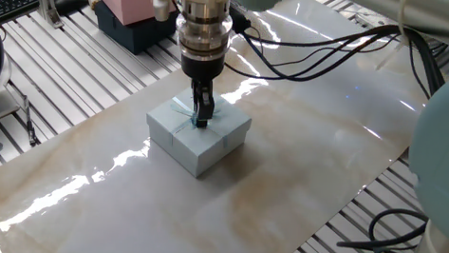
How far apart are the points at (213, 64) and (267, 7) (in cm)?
19.8
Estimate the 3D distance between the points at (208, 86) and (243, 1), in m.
0.242
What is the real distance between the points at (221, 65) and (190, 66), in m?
0.054
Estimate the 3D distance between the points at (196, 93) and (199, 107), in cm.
4.0
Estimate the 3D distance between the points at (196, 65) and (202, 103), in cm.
6.5
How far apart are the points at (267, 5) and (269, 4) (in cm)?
0.3
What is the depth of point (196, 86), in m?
0.783
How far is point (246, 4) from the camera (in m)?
0.528
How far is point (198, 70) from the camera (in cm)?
73.4
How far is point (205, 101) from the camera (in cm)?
74.8
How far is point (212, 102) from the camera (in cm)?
75.1
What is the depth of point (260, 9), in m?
0.537
